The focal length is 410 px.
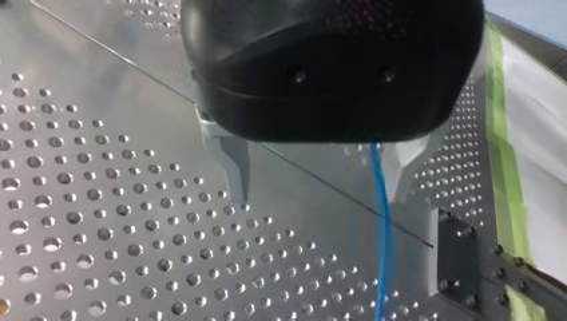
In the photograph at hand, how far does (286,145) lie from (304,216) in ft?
0.24

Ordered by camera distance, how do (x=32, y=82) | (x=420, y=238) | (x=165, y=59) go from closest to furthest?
(x=32, y=82)
(x=165, y=59)
(x=420, y=238)

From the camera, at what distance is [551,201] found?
548mm

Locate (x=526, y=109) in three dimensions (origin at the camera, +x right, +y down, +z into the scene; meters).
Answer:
(0.414, -0.112, 0.709)

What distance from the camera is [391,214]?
38.1 cm

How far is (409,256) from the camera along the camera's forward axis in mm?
361

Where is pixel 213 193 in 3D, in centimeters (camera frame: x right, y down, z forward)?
(-5.5, 1.5, 30.0)

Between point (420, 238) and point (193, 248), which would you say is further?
point (420, 238)

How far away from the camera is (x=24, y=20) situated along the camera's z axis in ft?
1.01

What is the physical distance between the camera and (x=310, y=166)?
0.37m

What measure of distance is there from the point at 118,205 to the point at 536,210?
492mm

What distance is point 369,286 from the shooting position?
320mm

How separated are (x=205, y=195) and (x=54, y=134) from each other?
0.11 m

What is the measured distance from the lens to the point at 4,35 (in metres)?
0.29

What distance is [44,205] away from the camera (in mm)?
242

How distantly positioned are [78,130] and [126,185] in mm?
51

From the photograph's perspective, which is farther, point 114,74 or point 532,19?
point 532,19

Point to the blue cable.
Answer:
[384, 234]
